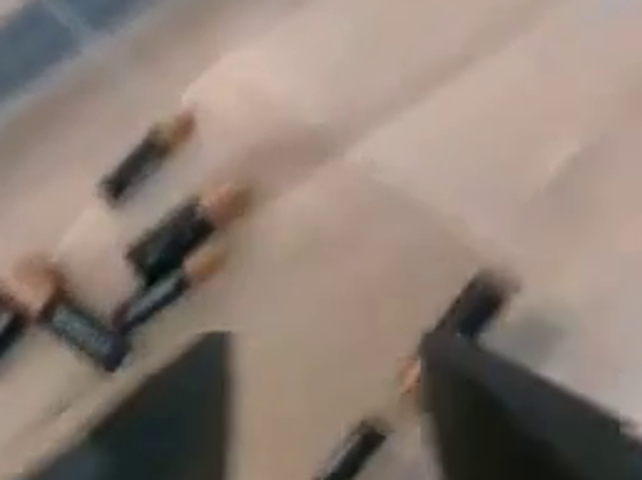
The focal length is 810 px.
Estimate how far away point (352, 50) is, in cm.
29.6
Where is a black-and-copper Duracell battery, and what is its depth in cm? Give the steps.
Pixel: (170, 133)
Edge pixels: (104, 198), (190, 112)
Size in the image = sqrt((190 - 104)**2 + (198 - 112)**2) = 122 px
Physical size ~ 4.5 cm
Distance = focal length * physical size / size in the image = 810 * 4.5 / 122 = 29.9 cm
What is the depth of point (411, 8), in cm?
29.5
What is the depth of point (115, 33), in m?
0.312
